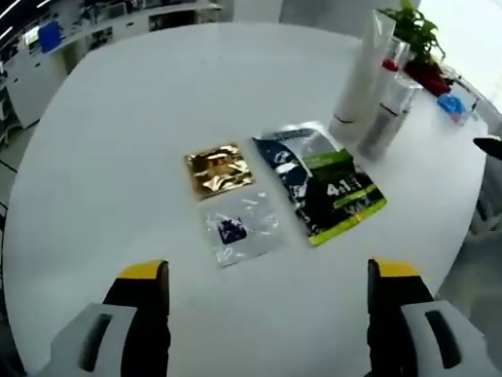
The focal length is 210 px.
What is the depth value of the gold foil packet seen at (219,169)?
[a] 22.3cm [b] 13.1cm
a
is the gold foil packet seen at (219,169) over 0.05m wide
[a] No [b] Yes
b
